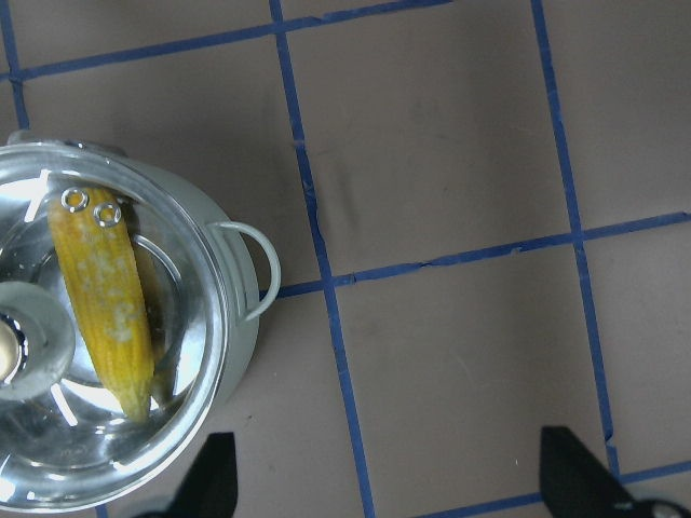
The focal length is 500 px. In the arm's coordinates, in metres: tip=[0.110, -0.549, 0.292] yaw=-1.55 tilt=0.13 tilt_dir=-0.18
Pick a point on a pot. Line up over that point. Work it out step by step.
Pot: pixel (72, 450)
Going straight down, the gripper lands at: (354, 326)
Error right in the image: about -0.212 m
Error up in the image: about -0.076 m
Image right, in the arm's axes = (cos(yaw), sin(yaw)) = (cos(-1.55), sin(-1.55)) = (0.021, -1.000)
Image up, in the arm's axes = (-sin(yaw), cos(yaw)) = (1.000, 0.021)
Move = error right * image right + error up * image up = -0.212 * (0.021, -1.000) + (-0.076) * (1.000, 0.021) = (-0.080, 0.210) m
Target = tip + move = (0.110, -0.549) + (-0.080, 0.210) = (0.030, -0.339) m
Distance to move = sqrt((-0.080)^2 + 0.210^2) = 0.225 m
Lined up before the move (within 0.02 m)? 0.225 >= 0.02, so no
